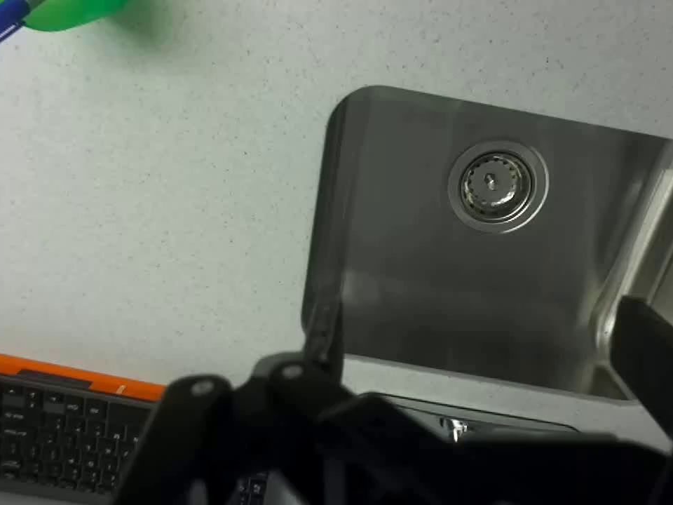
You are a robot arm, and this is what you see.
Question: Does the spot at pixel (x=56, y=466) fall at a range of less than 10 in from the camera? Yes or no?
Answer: no

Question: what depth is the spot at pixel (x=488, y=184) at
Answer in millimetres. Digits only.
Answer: 445

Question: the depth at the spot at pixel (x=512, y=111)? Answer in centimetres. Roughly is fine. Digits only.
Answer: 42

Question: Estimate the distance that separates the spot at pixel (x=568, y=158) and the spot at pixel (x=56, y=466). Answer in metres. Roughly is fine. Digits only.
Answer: 0.62

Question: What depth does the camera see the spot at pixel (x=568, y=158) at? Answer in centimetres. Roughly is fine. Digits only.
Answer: 43

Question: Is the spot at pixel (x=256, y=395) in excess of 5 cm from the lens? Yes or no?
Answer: yes

